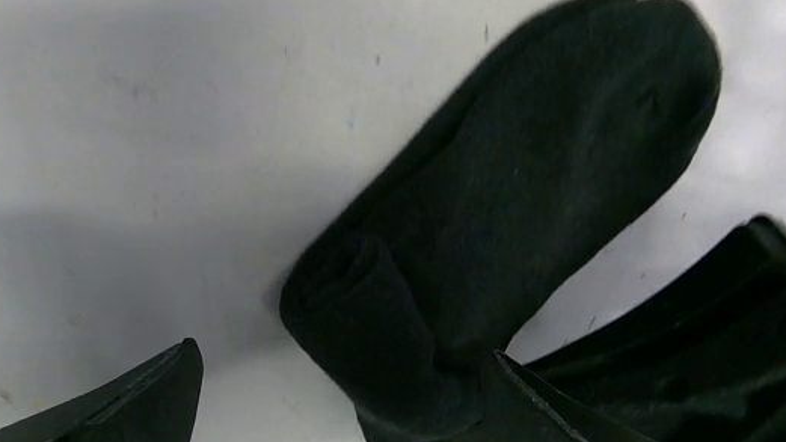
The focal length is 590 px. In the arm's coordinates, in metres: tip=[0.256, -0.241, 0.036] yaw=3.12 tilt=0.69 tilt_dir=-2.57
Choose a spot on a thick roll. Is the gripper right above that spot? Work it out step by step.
Thick roll: pixel (373, 340)
Going straight down, the gripper lands at: (309, 332)
Offset right in the picture ≈ 0.016 m
Offset up in the picture ≈ -0.004 m
Picture right, in the arm's axes = (cos(yaw), sin(yaw)) = (cos(3.12), sin(3.12)) = (-1.000, 0.022)
Picture up, in the arm's axes = (-sin(yaw), cos(yaw)) = (-0.022, -1.000)
Move = offset right × picture right + offset up × picture up = 0.016 × (-1.000, 0.022) + (-0.004) × (-0.022, -1.000) = (-0.016, 0.004) m
Target = tip + move = (0.256, -0.241) + (-0.016, 0.004) = (0.240, -0.237) m
Distance to move = √((-0.016)² + 0.004²) = 0.016 m
Lined up (within 0.02 m)? 0.016 < 0.02, so yes
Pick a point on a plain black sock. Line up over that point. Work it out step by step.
Plain black sock: pixel (531, 181)
Going straight down, the gripper lands at: (309, 332)
Offset right in the picture ≈ 0.081 m
Offset up in the picture ≈ 0.028 m
Picture right, in the arm's axes = (cos(yaw), sin(yaw)) = (cos(3.12), sin(3.12)) = (-1.000, 0.022)
Picture up, in the arm's axes = (-sin(yaw), cos(yaw)) = (-0.022, -1.000)
Move = offset right × picture right + offset up × picture up = 0.081 × (-1.000, 0.022) + 0.028 × (-0.022, -1.000) = (-0.082, -0.026) m
Target = tip + move = (0.256, -0.241) + (-0.082, -0.026) = (0.174, -0.267) m
Distance to move = √((-0.082)² + (-0.026)²) = 0.086 m
Lined up to begin with (within 0.02 m)? 0.086 ≥ 0.02, so no
